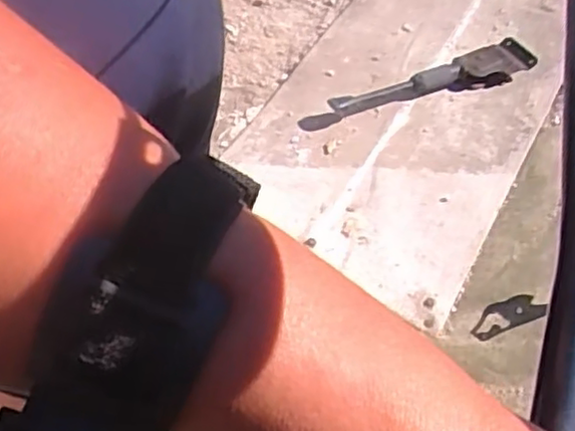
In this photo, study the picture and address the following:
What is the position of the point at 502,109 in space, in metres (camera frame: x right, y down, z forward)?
(0.247, -0.123, 0.790)

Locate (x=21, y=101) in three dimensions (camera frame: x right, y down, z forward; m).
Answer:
(-0.062, -0.026, 0.159)

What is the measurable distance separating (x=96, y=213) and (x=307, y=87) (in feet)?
2.249

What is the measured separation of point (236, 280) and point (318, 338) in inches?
0.87

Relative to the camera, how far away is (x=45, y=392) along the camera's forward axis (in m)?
0.151

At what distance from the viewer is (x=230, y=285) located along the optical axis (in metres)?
0.153

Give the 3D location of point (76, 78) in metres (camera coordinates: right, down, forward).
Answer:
(-0.054, -0.035, 0.176)

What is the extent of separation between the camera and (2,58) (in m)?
0.163

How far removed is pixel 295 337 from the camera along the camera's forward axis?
149 mm

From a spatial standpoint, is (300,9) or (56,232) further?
(300,9)

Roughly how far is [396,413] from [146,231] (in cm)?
6.8

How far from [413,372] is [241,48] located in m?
0.774

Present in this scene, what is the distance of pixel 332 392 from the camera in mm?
147

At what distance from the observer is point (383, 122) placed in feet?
2.556

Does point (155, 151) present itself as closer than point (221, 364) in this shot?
No

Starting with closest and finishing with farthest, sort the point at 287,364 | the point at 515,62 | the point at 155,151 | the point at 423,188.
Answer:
the point at 287,364 < the point at 155,151 < the point at 423,188 < the point at 515,62

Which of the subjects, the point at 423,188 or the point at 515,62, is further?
the point at 515,62

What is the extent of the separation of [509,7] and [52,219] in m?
0.826

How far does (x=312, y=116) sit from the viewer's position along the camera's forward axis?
0.786m

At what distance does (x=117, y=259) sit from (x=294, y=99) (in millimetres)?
676

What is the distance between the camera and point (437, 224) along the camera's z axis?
2.288 ft

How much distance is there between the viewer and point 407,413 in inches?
5.82

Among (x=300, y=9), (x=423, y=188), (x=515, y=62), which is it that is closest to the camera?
(x=423, y=188)
